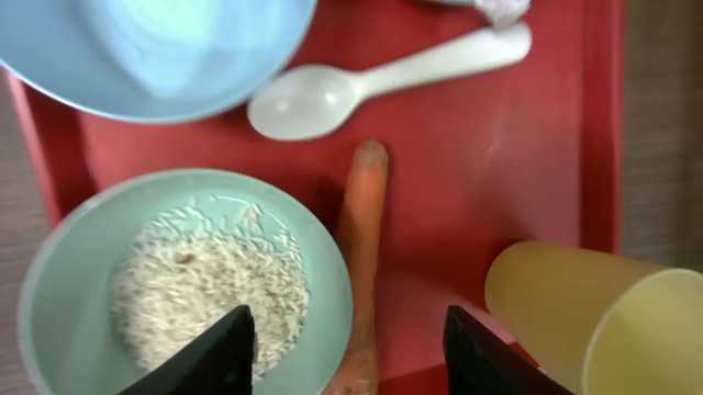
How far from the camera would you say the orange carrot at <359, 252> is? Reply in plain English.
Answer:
Somewhere near 0.178 meters.
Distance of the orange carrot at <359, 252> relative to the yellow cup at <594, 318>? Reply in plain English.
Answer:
Roughly 0.102 meters in a straight line.
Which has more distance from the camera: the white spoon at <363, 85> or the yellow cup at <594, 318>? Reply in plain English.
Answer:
It would be the white spoon.
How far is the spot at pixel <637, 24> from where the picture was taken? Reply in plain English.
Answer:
Depth: 0.226 meters.
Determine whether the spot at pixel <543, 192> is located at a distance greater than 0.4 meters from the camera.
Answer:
nope
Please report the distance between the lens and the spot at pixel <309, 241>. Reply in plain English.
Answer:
I'd estimate 0.166 meters.
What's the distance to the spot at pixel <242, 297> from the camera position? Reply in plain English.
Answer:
Around 0.171 meters.
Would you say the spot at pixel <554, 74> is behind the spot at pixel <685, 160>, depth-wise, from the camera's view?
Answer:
nope
